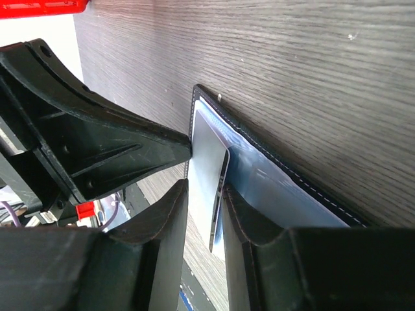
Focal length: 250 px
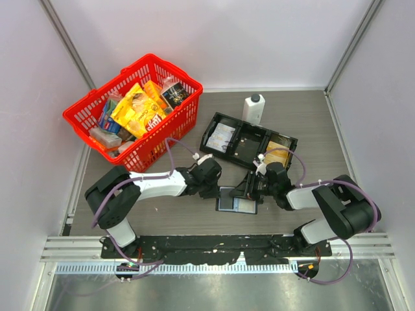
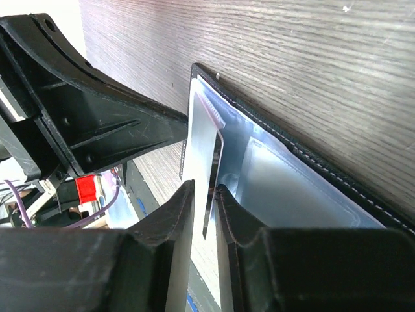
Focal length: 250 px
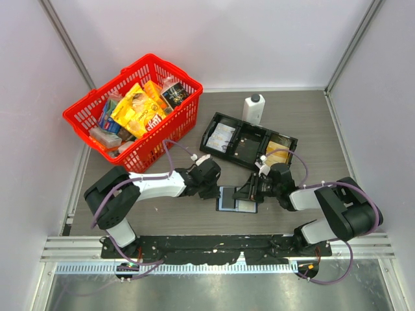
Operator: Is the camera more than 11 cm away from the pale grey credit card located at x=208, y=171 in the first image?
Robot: Yes
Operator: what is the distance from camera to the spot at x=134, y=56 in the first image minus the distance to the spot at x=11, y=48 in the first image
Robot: Approximately 13.8 cm
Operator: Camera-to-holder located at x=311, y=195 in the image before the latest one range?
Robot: Approximately 10.5 cm
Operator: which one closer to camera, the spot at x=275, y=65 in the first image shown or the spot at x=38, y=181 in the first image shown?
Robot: The spot at x=275, y=65 in the first image shown
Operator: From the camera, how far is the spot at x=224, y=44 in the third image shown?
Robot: Approximately 14.1 cm
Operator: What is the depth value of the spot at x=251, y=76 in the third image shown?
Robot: Approximately 12.8 cm
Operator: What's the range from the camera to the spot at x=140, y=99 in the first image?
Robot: Approximately 27.9 cm
